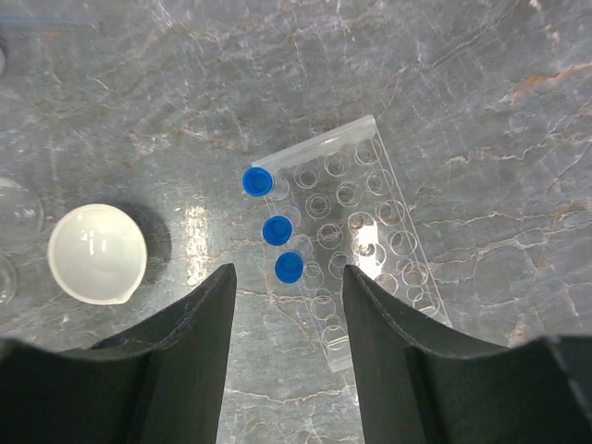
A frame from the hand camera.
Suppose the length of the blue cap at <290, 263> minus the length of the small white round dish at <97, 254> came out below zero. Must something have gone wrong?
No.
Which of the blue cap at <290, 263> or the small white round dish at <97, 254> would a compact lightbox less easily hold for photographing?
The small white round dish.
